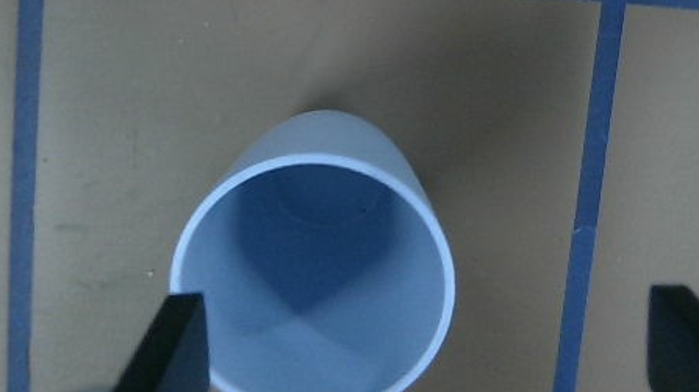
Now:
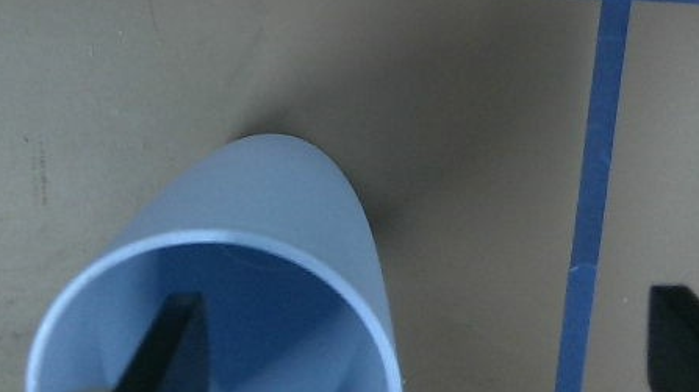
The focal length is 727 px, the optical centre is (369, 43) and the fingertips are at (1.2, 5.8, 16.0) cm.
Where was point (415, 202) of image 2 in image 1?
[443, 171]
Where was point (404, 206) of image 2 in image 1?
[434, 174]
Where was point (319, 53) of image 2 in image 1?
[369, 44]
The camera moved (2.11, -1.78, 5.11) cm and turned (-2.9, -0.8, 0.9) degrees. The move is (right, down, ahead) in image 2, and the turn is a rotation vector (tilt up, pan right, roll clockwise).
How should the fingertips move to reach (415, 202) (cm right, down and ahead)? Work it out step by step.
Match in image 1: (443, 171)
Lens distortion: small
With the camera's turn undone = (443, 171) rotated by (2.9, 0.8, -0.9) degrees = (454, 132)
Disparity in y = 132 - 202 = -70 px
Pixels from centre = 132 - 43 = 89 px
Depth = (focal length · move down - pixels from centre · move ahead) / disparity = (727 · (-1.78) - 89 · 5.11) / (-70) = (-1294.06 - 454.79) / (-70) = -1748.85 / (-70) = 25.0 cm
Right of the camera = (x - centre x) · depth / focal length = (415 - 369) · 25.0 / 727 = 1.6 cm
Down from the camera = (y - centre y) · depth / focal length = (202 - 43) · 25.0 / 727 = 5.5 cm
Offset = (right, down, depth) - fingertips = (1.6, 5.5, 25.0) - (1.2, 5.8, 16.0) = (0.4, -0.3, 9.0) cm
Between the fingers? no
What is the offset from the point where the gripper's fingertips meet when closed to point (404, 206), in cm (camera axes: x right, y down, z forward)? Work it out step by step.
Match in image 1: (434, 174)
Lens distortion: small
With the camera's turn undone = (434, 174) rotated by (2.9, 0.8, -0.9) degrees = (445, 135)
Disparity in y = 135 - 206 = -71 px
Pixels from centre = 135 - 43 = 92 px
Depth = (focal length · move down - pixels from centre · move ahead) / disparity = (727 · (-1.78) - 92 · 5.11) / (-71) = (-1294.06 - 470.12) / (-71) = -1764.18 / (-71) = 24.8 cm
Right of the camera = (x - centre x) · depth / focal length = (404 - 369) · 24.8 / 727 = 1.2 cm
Down from the camera = (y - centre y) · depth / focal length = (206 - 43) · 24.8 / 727 = 5.6 cm
Offset = (right, down, depth) - fingertips = (1.2, 5.6, 24.8) - (1.2, 5.8, 16.0) = (0.0, -0.2, 8.8) cm
Between the fingers? no
